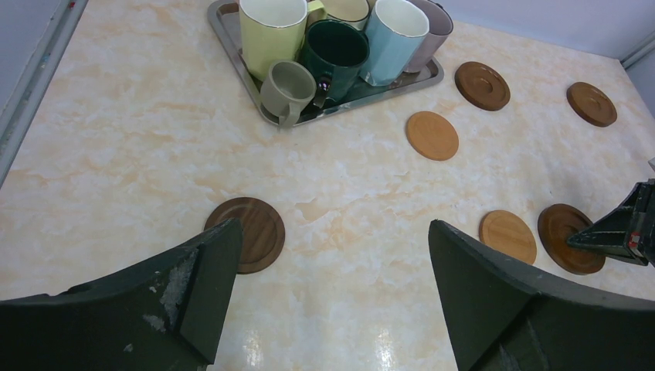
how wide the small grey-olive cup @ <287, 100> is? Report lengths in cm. 5.8
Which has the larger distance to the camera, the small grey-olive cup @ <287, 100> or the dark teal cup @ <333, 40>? dark teal cup
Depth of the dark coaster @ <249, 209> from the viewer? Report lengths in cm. 39.1
